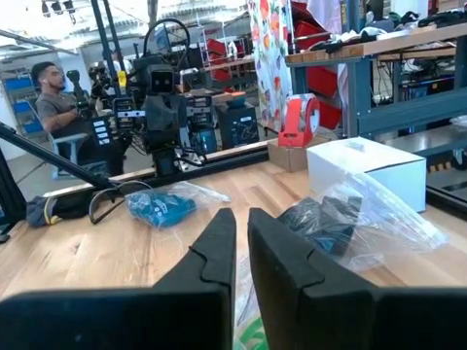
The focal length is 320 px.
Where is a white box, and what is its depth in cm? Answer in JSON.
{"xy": [350, 156], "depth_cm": 47.2}
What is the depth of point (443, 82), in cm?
267.7
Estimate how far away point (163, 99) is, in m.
0.57
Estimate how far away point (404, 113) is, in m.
1.35
